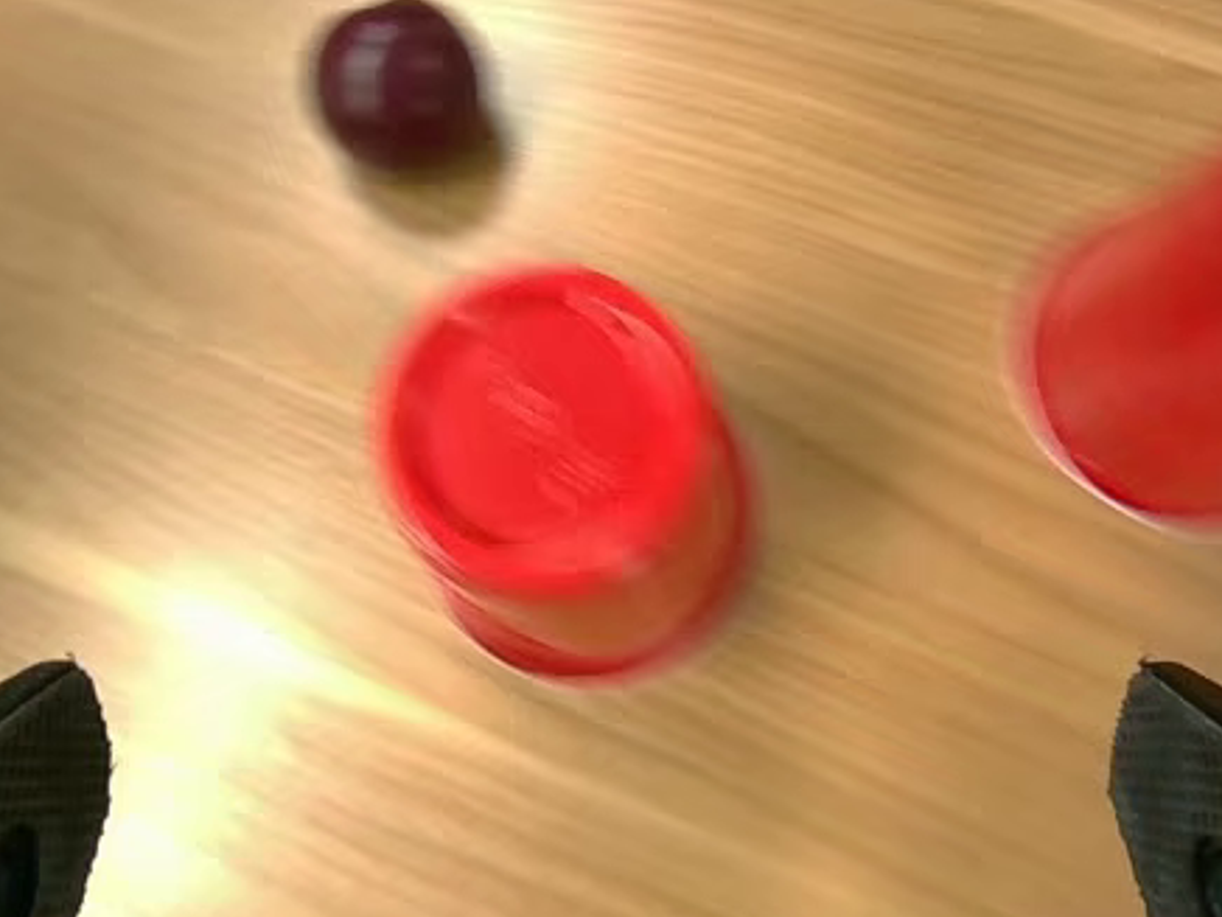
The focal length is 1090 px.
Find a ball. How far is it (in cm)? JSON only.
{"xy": [402, 77], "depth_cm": 30.7}
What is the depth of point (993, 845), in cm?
27.7
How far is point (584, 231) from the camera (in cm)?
33.5
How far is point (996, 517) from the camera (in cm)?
30.2
